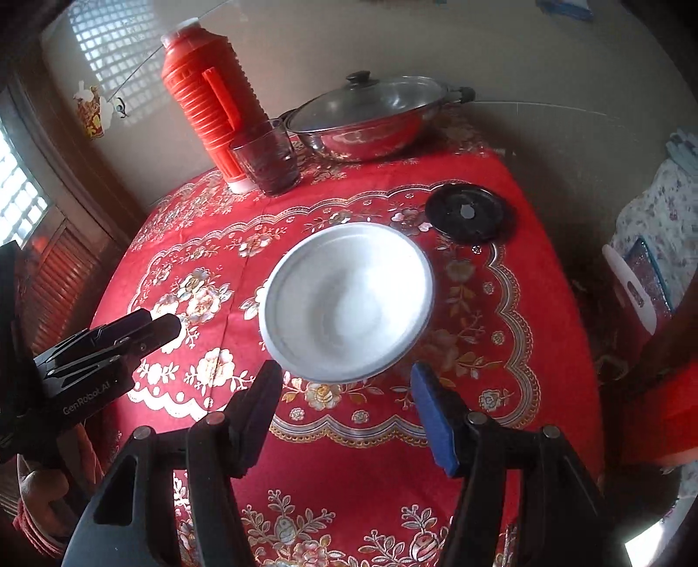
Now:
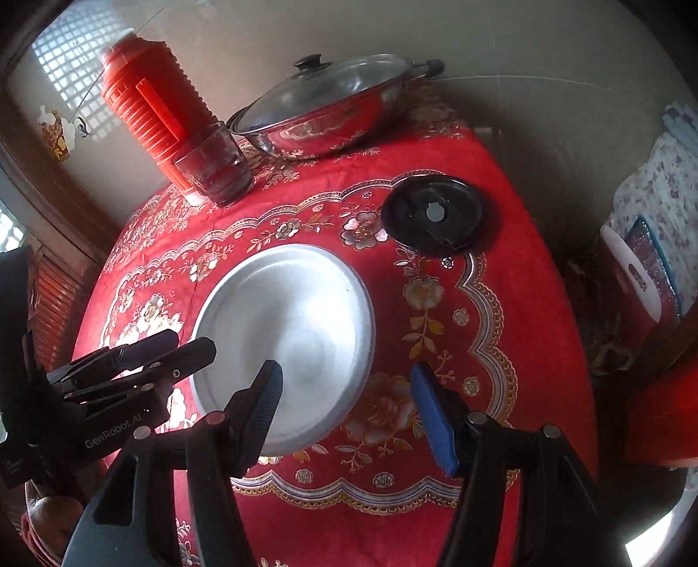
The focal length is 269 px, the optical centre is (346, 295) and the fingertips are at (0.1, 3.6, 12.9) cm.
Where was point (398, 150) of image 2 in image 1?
[434, 162]
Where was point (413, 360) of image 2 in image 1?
[453, 317]
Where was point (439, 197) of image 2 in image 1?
[470, 201]
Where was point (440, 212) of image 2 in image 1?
[471, 212]
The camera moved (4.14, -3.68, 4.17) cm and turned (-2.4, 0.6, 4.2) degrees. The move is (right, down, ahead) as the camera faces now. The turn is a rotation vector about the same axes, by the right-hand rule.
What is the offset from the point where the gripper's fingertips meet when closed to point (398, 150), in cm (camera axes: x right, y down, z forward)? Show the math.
Match in image 1: (434, 162)
Lens distortion: too large to triangulate
Depth ≈ 26.9 cm
Right of the camera ≈ 5.9 cm
Down from the camera ≈ -16.4 cm
Offset = (right, down, depth) − fingertips = (5.9, -16.4, 26.9) − (0.1, 3.6, 12.9) = (5.8, -20.0, 14.0) cm
Is that point where the fingertips would close? no
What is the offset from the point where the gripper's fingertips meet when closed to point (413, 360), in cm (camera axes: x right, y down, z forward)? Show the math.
Match in image 1: (453, 317)
Lens distortion: small
Corrected for the turn = (453, 317) rotated by (2.4, -0.6, -4.2) degrees = (450, 298)
Disparity in y = 298 − 360 = -62 px
Pixels from centre = 298 − 295 = 3 px
Depth = (focal length × move down − pixels from centre × move ahead) / disparity = (269 × (-3.68) − 3 × 4.17) / (-62) = (-989.92 − 12.51) / (-62) = -1002.43 / (-62) = 16.2 cm
Right of the camera ≈ 4.2 cm
Down from the camera ≈ 4.1 cm
Offset = (right, down, depth) − fingertips = (4.2, 4.1, 16.2) − (0.1, 3.6, 12.9) = (4.1, 0.5, 3.3) cm
Is that point where the fingertips would close? no
